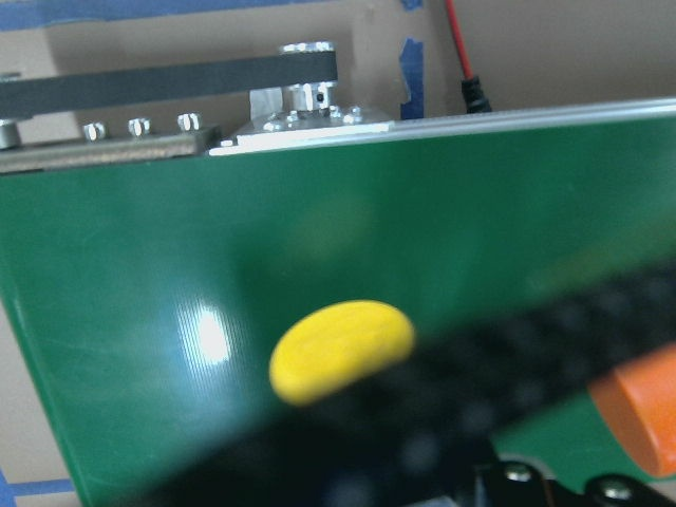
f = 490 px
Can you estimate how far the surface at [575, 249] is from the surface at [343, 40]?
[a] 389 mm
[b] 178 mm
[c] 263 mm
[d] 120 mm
[d] 120 mm
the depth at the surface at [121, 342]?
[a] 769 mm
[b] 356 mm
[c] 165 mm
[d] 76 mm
[c] 165 mm
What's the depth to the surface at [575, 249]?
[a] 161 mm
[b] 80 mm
[a] 161 mm
